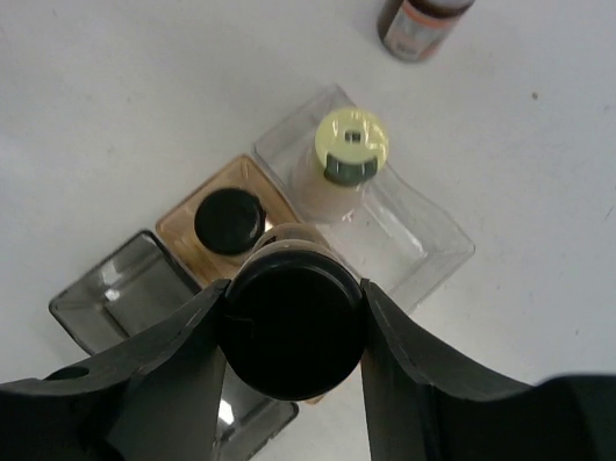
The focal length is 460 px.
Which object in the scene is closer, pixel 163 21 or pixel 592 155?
pixel 163 21

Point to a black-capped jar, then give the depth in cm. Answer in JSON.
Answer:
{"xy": [292, 329], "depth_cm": 12.1}

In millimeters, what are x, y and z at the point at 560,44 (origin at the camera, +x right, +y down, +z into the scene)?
(231, -170, 412)

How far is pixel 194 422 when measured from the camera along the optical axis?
10.0 centimetres

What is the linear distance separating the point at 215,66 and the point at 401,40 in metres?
0.153

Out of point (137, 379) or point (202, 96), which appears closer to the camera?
point (137, 379)

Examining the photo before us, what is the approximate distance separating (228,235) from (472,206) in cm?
22.8

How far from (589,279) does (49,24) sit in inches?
19.53

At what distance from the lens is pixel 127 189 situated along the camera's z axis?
35.5cm

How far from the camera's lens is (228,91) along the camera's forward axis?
373mm

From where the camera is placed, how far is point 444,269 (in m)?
0.376

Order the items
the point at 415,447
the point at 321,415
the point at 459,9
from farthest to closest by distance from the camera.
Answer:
the point at 321,415, the point at 459,9, the point at 415,447

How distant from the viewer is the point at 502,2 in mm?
410

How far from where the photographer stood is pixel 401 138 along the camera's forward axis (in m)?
0.385

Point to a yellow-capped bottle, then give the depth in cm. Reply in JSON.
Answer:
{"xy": [350, 144], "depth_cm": 26.7}

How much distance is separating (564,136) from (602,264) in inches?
4.66

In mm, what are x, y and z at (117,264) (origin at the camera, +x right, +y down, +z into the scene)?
(-142, 25, 340)

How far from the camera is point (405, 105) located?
388 mm

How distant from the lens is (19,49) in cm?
35.7
